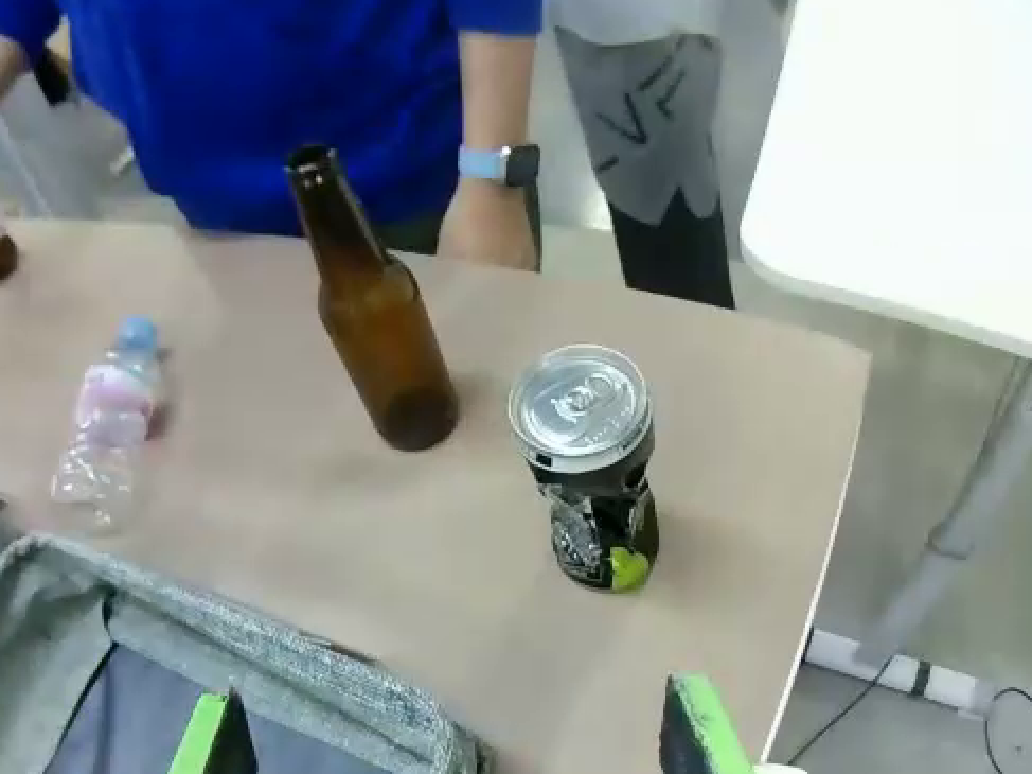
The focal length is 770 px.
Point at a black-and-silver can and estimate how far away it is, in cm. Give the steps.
Pixel: (581, 410)
Endpoints: (539, 487), (652, 450)
Size in pixels = sqrt((652 - 539)^2 + (487 - 450)^2) = 119 px
Real size: about 4.7 cm
Depth = focal length * real size / size in pixels = 770 * 4.7 / 119 = 30.4 cm
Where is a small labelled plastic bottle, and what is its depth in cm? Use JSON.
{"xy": [123, 387], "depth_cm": 49.6}
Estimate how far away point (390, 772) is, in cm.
34.8
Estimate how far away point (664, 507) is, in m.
0.400
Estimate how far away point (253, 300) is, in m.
0.583
